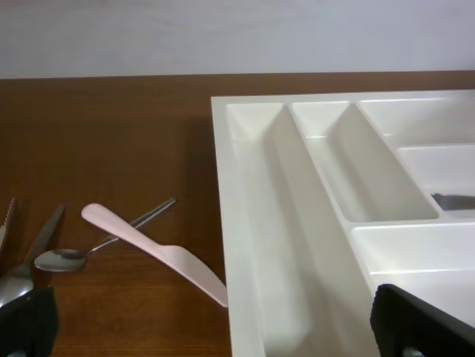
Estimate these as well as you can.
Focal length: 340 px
If the tray at (337, 159) gets towed away from the middle of the image, which side goes first, right or left? right
If the gripper closed right now aiming at the small spoon at (59, 260), on which side of the gripper, from the camera's view, would the small spoon at (59, 260) be left behind, right or left? left
If the small spoon at (59, 260) gets towed away from the middle of the image, which side goes last, right or left? right
